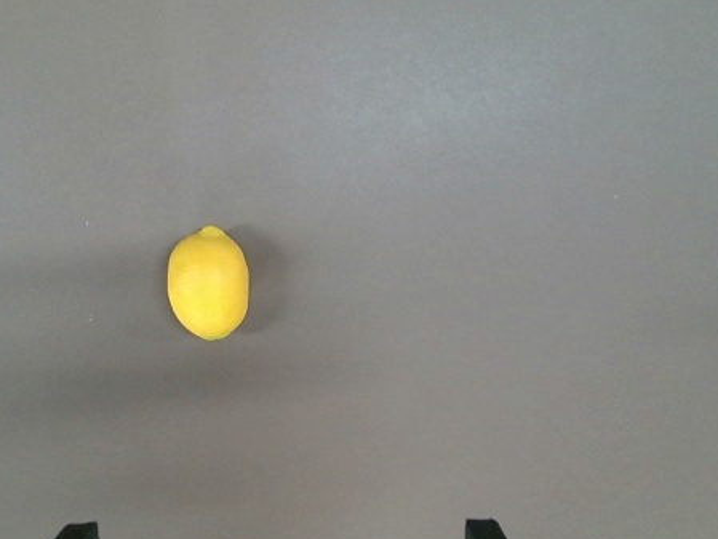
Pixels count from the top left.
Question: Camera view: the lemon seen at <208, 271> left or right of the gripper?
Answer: left

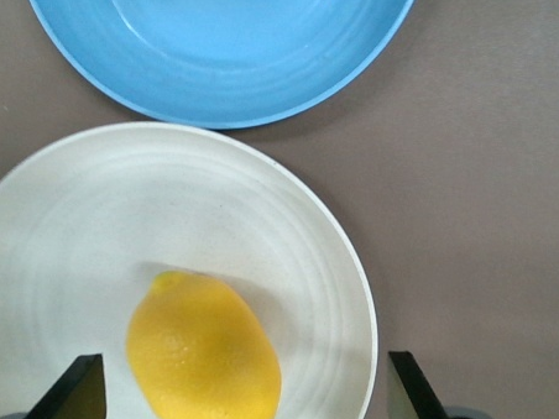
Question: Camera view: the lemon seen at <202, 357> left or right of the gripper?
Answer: left

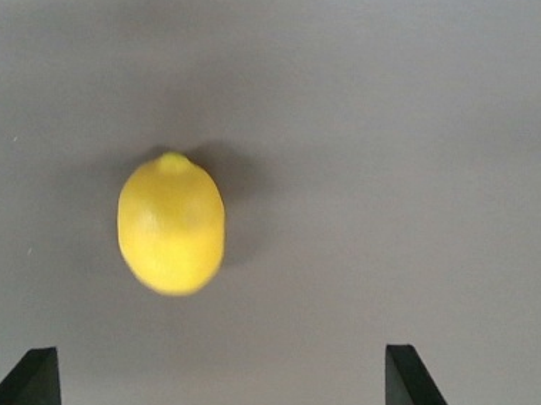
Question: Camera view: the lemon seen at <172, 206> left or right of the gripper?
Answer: left

